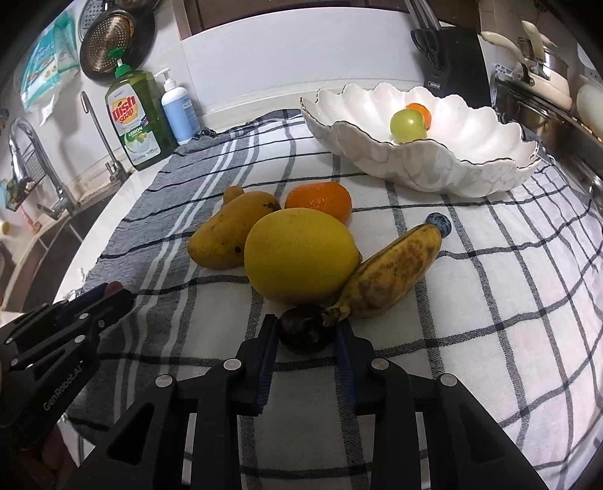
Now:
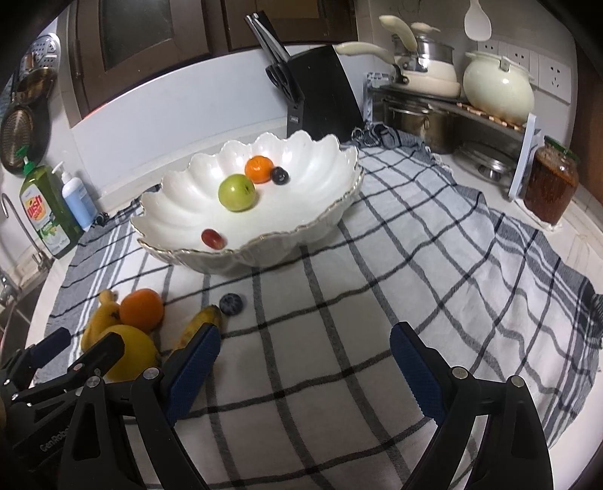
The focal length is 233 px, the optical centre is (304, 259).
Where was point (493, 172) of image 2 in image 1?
[592, 188]
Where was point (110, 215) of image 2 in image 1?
[219, 131]
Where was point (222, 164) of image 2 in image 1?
[376, 101]
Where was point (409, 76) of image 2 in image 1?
[535, 79]
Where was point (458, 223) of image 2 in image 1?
[579, 219]
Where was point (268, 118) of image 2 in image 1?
[403, 78]
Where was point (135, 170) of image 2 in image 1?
[254, 93]
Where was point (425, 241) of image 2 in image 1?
[564, 223]
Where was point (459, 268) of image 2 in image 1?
[585, 253]
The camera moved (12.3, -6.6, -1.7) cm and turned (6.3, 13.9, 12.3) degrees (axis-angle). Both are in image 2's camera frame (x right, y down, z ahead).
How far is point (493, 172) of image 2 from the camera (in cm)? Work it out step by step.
Match in image 1: (592, 188)
Lens distortion: too large to triangulate
Depth by eye: about 33.7 cm
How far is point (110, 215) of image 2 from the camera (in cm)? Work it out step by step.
Match in image 1: (219, 131)
Lens distortion: too large to triangulate
Depth by eye: about 39.6 cm
